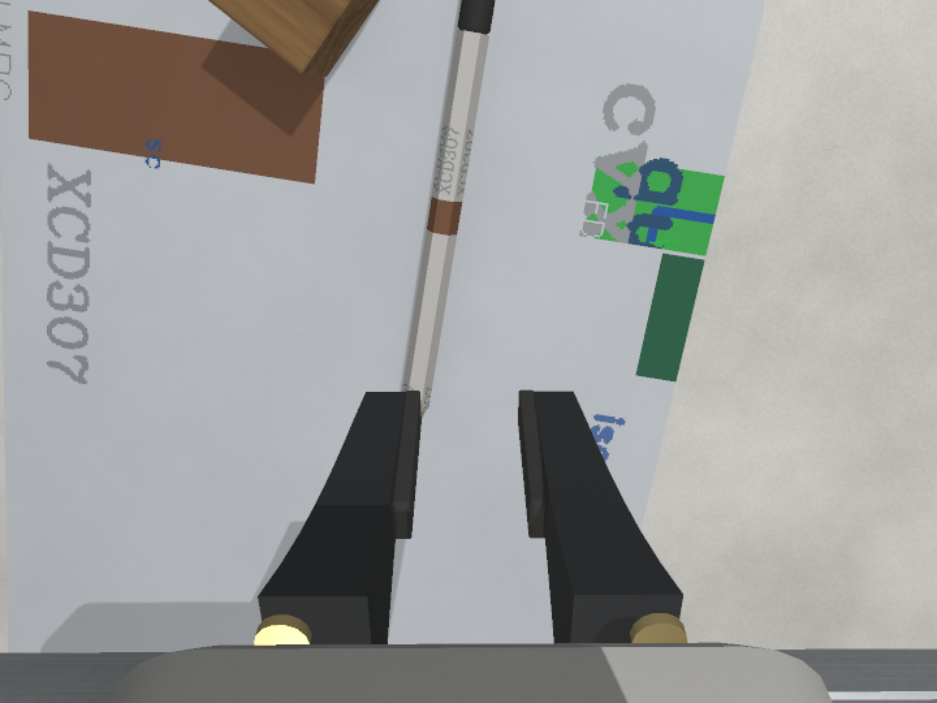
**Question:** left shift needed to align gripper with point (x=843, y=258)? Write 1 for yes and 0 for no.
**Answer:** 0

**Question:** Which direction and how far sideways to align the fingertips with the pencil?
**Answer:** left: 6 mm

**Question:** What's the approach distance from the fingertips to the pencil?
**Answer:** 124 mm

